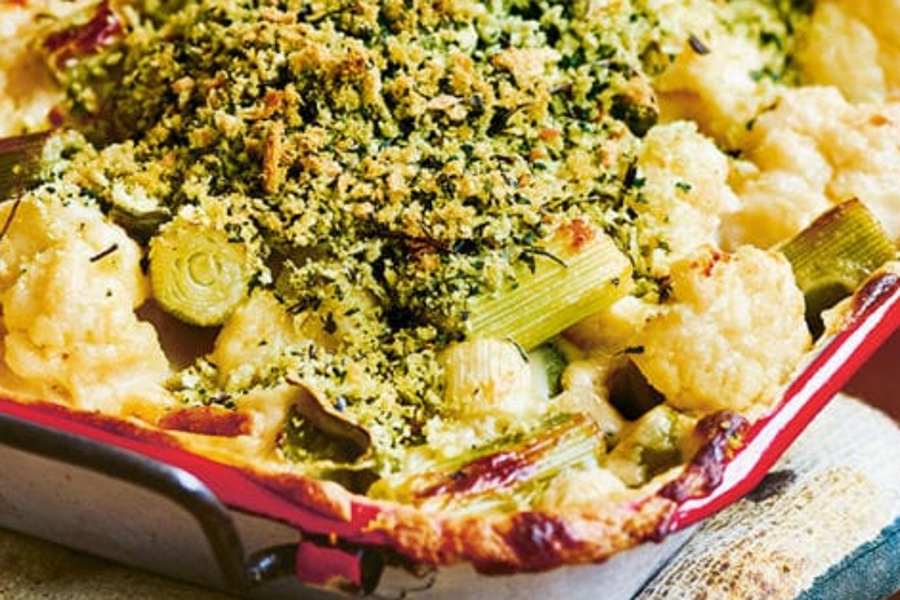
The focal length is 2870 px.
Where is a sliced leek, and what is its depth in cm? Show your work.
Location: (526, 461)
Edges: (432, 492), (600, 434)
Apparent span = sqrt((600 - 432)**2 + (492 - 434)**2) = 178 px
True span ~ 3.3 cm
Depth = focal length * true span / apparent span = 2870 * 3.3 / 178 = 53.2 cm
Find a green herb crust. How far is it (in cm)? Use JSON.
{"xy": [428, 79], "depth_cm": 58.3}
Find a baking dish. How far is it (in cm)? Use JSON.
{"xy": [192, 457], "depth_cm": 51.6}
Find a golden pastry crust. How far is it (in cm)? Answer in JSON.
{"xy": [427, 159], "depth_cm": 57.5}
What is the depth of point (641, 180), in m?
0.58
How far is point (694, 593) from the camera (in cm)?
55.7
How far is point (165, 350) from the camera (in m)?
0.56
